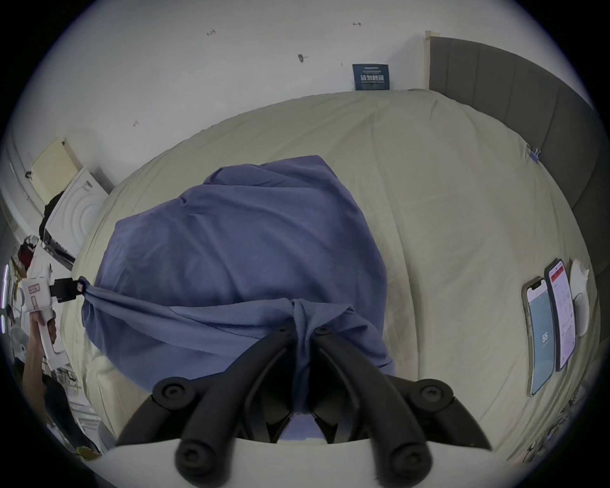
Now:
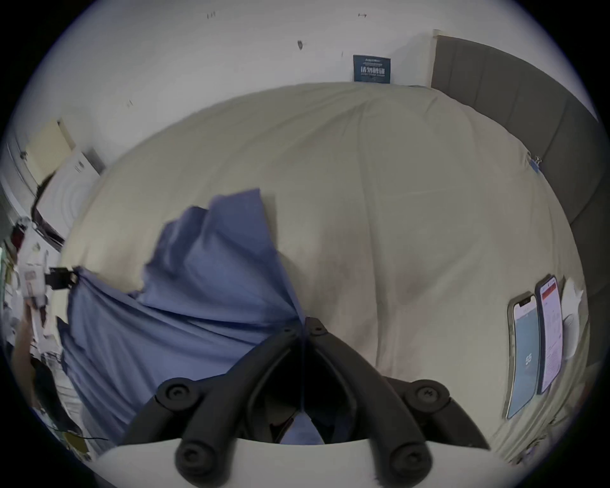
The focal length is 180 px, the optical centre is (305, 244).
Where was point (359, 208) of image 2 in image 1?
[386, 215]
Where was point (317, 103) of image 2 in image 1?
[328, 116]
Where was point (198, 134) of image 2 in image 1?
[213, 151]
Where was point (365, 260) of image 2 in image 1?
[397, 261]
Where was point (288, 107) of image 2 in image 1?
[300, 122]
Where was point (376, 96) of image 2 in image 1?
[382, 105]
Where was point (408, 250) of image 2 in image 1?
[432, 249]
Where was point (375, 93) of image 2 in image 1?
[379, 102]
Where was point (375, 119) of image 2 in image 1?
[385, 129]
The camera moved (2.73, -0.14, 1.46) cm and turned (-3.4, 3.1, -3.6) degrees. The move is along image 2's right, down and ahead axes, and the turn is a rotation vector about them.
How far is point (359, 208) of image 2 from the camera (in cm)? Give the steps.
Same point in image 1: (386, 215)
Lens distortion: too large to triangulate
Depth by eye ≈ 17.5 cm
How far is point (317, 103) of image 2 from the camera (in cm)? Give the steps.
Same point in image 1: (328, 116)
Lens distortion: too large to triangulate
Depth by eye ≈ 33.7 cm
